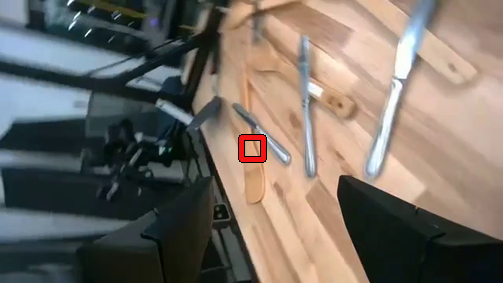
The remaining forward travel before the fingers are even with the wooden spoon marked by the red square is 36.0 cm.
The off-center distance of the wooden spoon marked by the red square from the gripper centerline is 1.9 cm to the left.
